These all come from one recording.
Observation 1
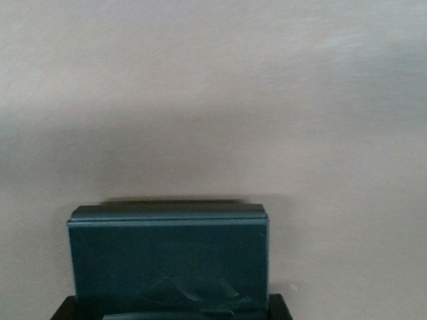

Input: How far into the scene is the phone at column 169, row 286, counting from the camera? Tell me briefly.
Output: Close to 12.7 cm.
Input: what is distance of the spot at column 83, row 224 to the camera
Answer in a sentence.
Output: That's 12.5 cm.
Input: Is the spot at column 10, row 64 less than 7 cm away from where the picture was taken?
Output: no
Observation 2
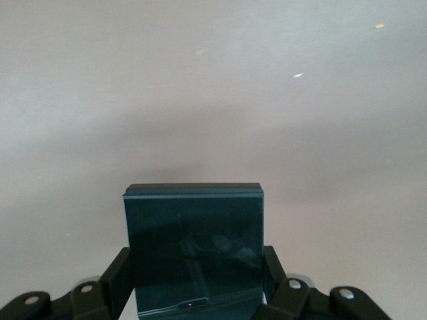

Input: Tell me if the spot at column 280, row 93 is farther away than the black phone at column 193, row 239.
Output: yes
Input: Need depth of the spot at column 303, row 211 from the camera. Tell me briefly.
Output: 29.5 cm from the camera.
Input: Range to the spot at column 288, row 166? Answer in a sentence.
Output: It's about 27.9 cm away.
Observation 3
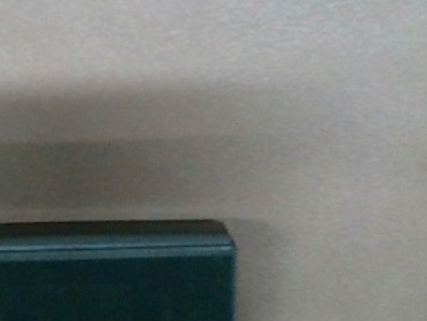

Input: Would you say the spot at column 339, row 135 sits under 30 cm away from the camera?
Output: yes
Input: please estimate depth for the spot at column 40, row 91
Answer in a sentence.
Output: That's 13.1 cm.
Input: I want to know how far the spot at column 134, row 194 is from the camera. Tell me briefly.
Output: Around 13.9 cm.
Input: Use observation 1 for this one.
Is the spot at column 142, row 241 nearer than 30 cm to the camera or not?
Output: yes
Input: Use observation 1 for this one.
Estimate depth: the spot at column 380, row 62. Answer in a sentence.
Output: I'd say 13.9 cm.
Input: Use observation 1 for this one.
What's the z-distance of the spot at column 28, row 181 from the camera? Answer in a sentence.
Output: The depth is 14.6 cm.
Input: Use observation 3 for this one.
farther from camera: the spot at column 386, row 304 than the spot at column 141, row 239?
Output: yes
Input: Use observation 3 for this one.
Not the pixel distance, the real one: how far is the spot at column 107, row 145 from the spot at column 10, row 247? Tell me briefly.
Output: Approximately 3.2 cm.
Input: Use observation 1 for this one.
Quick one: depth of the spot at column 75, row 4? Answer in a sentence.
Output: I'd say 13.3 cm.
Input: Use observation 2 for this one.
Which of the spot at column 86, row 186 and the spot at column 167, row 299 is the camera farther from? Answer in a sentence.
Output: That's the spot at column 86, row 186.
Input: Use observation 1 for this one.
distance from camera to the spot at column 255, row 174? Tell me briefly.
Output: 14.7 cm, roughly.
